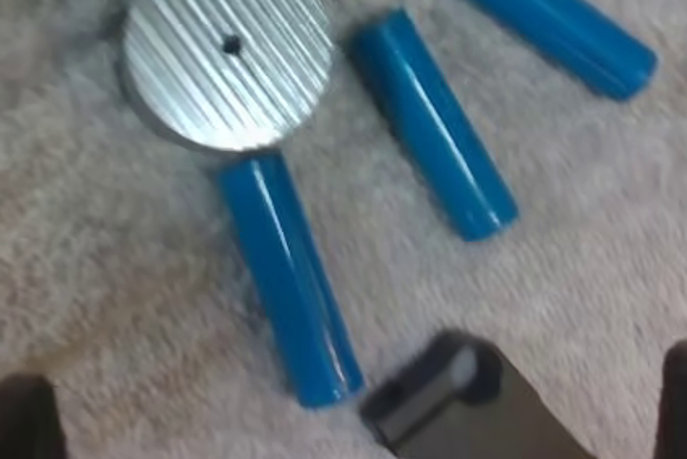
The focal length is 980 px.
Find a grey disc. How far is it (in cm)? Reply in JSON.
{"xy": [226, 30], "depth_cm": 23.2}
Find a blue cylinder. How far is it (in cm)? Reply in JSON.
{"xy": [413, 94], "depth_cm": 25.8}
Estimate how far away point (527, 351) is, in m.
0.280
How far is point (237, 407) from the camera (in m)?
0.256
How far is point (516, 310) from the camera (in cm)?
28.0
